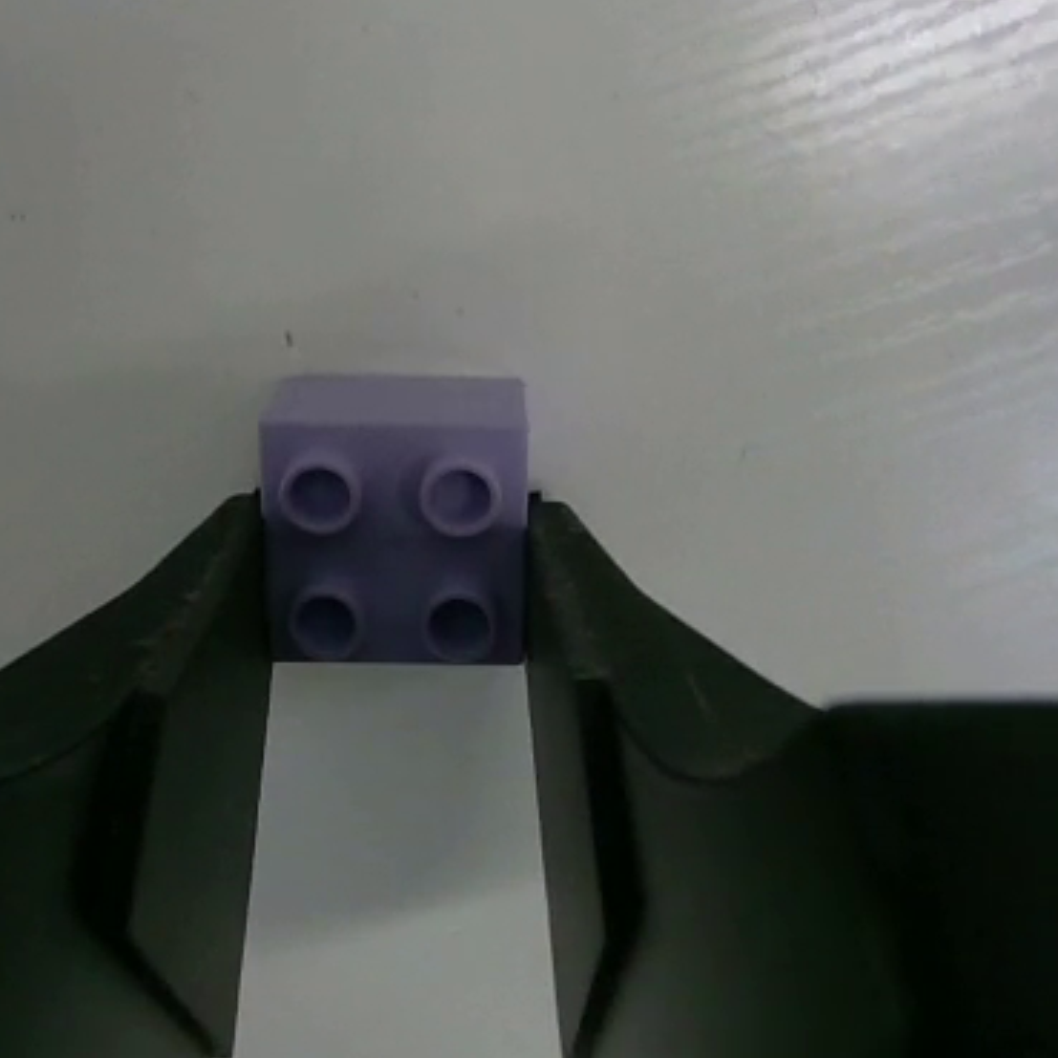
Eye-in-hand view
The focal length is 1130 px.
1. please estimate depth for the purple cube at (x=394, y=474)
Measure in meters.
~0.13 m
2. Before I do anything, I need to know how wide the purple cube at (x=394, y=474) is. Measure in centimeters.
~3 cm
